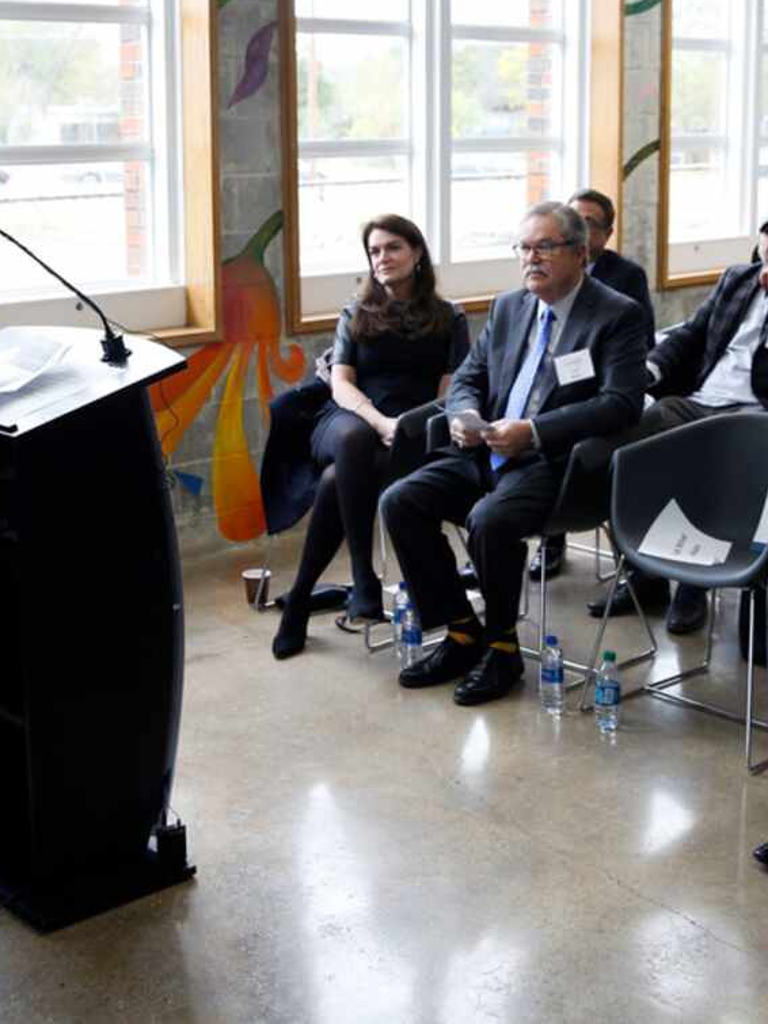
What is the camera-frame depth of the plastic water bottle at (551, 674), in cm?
439.5
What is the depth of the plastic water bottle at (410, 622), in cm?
478.9
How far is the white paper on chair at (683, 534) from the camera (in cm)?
434.4
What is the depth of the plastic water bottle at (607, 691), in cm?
429.3
